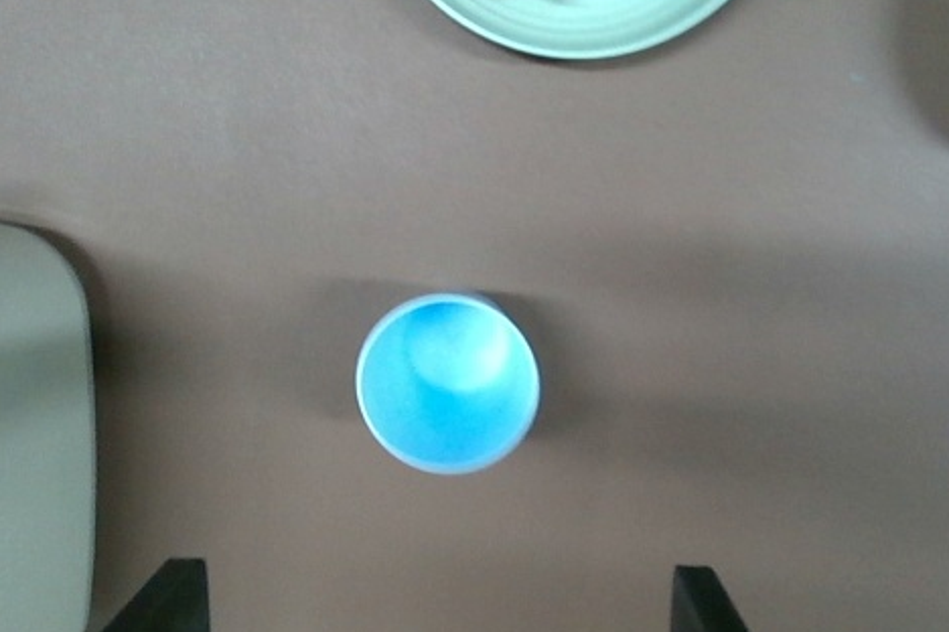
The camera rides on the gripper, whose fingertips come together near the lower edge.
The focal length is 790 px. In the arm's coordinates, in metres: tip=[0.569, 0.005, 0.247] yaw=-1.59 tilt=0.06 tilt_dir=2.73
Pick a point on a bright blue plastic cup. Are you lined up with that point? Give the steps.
Bright blue plastic cup: pixel (447, 381)
Where the gripper would land: (481, 365)
Offset right in the image ≈ -0.019 m
Offset up in the image ≈ -0.010 m
Image right, in the arm's axes = (cos(yaw), sin(yaw)) = (cos(-1.59), sin(-1.59)) = (-0.019, -1.000)
Image up, in the arm's axes = (-sin(yaw), cos(yaw)) = (1.000, -0.019)
Move = offset right × image right + offset up × image up = -0.019 × (-0.019, -1.000) + (-0.010) × (1.000, -0.019) = (-0.010, 0.019) m
Target = tip + move = (0.569, 0.005) + (-0.010, 0.019) = (0.559, 0.024) m
Length of the move = √((-0.010)² + 0.019²) = 0.021 m
Lined up (within 0.02 m)? 0.021 ≥ 0.02, so no
